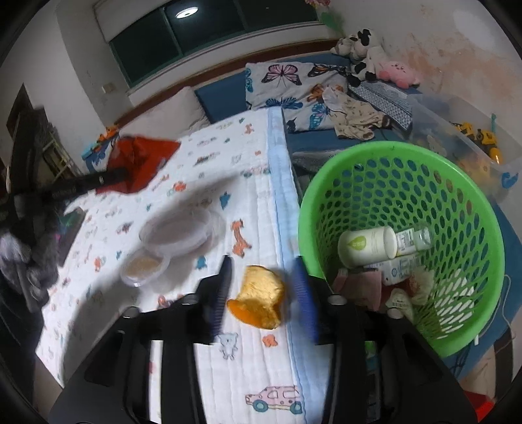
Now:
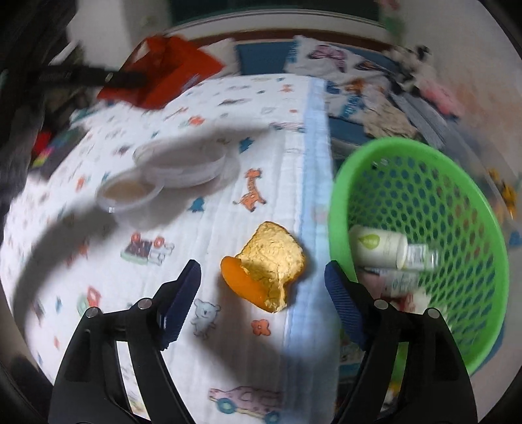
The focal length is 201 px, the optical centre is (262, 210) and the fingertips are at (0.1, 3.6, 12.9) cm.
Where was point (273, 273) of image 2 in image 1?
[267, 300]
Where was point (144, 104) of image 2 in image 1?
[132, 189]
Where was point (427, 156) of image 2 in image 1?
[384, 151]
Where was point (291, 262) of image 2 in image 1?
[276, 289]
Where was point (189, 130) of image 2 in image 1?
[176, 198]
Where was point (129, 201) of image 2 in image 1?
[148, 274]
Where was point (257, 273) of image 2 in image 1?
[254, 304]
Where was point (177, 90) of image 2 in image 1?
[154, 171]
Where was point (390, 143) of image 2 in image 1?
[346, 156]
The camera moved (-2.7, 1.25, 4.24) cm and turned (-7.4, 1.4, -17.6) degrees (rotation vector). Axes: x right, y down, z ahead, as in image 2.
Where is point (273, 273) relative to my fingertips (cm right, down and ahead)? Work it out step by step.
Match in image 1: (267, 300)
Lens distortion: too large to triangulate
Depth by eye ≈ 11.2 cm
Right of the camera ≈ 0.6 cm
Down from the camera ≈ 3.7 cm
Offset = (right, down, depth) - fingertips = (0.6, 3.7, 11.2) - (0.1, 3.6, 12.9) = (0.5, 0.1, -1.7) cm
Between the fingers? yes
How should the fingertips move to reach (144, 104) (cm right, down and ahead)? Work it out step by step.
Match in image 1: (132, 189)
Lens distortion: too large to triangulate
Depth by eye ≈ 15.1 cm
Right of the camera ≈ -11.6 cm
Down from the camera ≈ -10.3 cm
Offset = (right, down, depth) - fingertips = (-11.6, -10.3, 15.1) - (0.1, 3.6, 12.9) = (-11.7, -13.9, 2.2) cm
Between the fingers? no
